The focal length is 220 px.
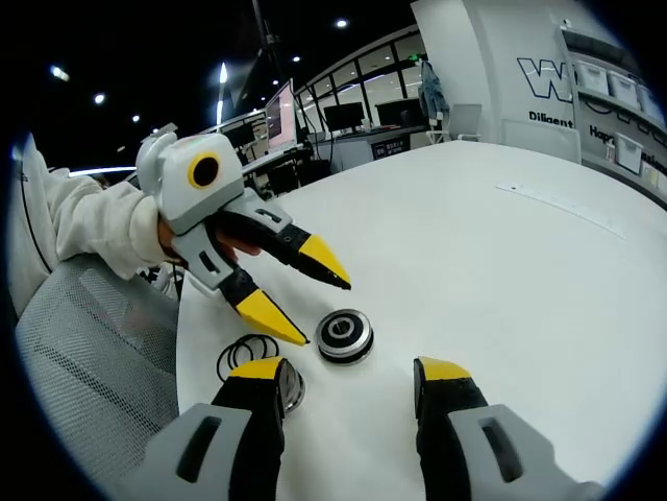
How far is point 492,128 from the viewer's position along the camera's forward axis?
1.48 m

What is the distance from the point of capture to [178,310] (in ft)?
0.88

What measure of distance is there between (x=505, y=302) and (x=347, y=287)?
0.14 m

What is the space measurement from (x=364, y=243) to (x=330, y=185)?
1.077 feet

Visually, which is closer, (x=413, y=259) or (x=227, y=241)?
(x=227, y=241)

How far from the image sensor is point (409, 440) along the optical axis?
3.56 inches

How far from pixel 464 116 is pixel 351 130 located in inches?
54.42

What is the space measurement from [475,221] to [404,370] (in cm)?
22.3

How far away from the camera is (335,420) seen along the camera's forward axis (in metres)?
0.11

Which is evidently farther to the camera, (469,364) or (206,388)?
(206,388)

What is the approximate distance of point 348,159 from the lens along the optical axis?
2.24 m

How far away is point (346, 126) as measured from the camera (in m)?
2.38

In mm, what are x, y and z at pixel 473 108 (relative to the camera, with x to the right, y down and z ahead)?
(1252, -1431, 1495)

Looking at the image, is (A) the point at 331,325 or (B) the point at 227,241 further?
(B) the point at 227,241

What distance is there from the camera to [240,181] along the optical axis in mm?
166

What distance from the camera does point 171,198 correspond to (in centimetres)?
11.8

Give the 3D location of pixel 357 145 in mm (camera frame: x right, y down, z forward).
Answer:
(144, -1117, 2026)

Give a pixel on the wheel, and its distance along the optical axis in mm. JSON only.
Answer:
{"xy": [345, 335], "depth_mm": 145}
